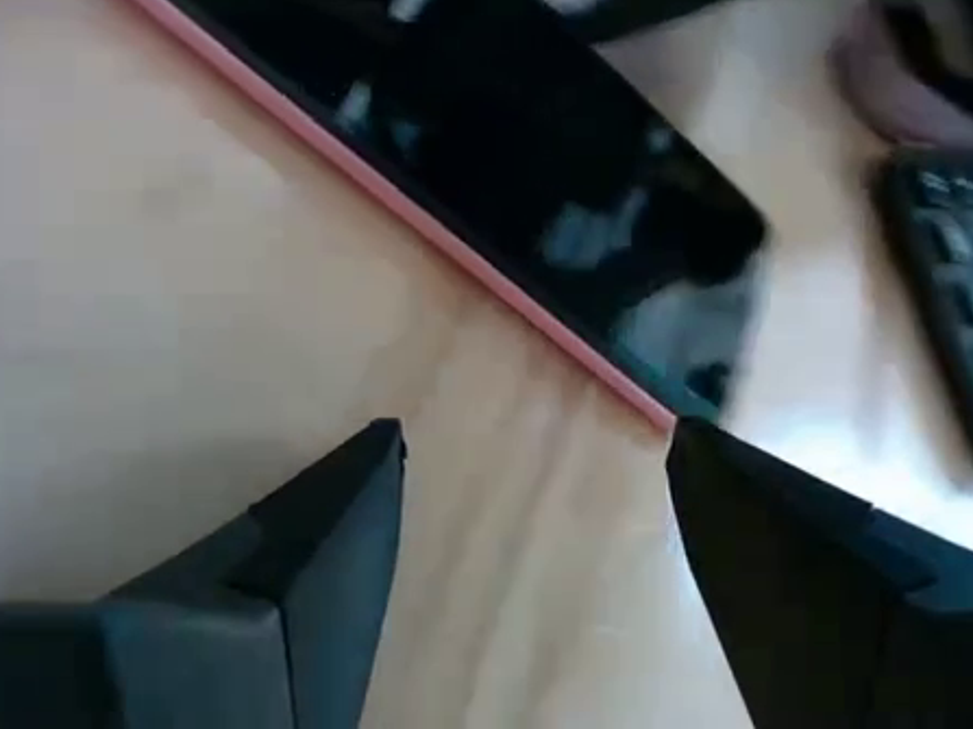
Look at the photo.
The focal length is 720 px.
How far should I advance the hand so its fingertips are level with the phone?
1.8 inches
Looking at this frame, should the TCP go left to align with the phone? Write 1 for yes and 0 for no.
1
